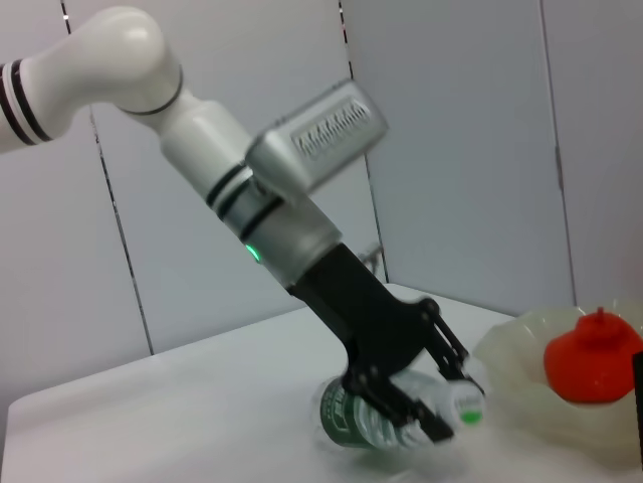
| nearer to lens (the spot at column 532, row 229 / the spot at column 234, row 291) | The spot at column 532, row 229. |
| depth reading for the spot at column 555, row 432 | 49.2 centimetres. |
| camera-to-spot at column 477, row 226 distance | 80.6 centimetres. |
